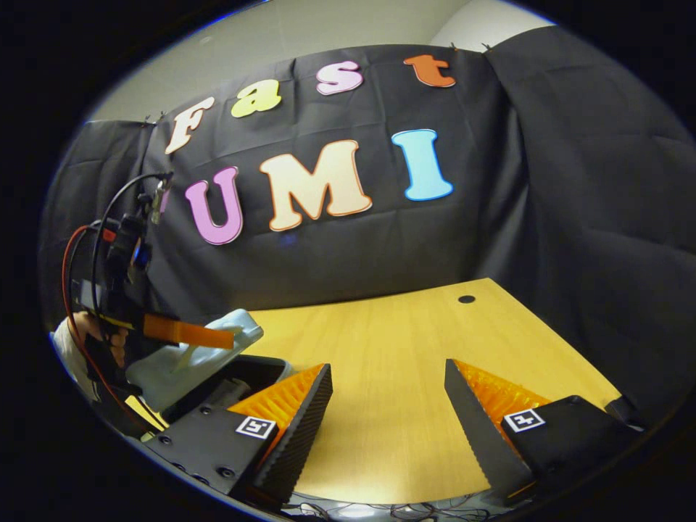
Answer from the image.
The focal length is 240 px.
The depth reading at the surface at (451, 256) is 78.0 cm.
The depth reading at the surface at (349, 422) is 31.9 cm.
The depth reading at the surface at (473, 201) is 72.3 cm.
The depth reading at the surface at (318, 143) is 75.6 cm.
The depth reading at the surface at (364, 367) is 47.8 cm.
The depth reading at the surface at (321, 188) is 78.0 cm.
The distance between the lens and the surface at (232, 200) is 78.9 cm.
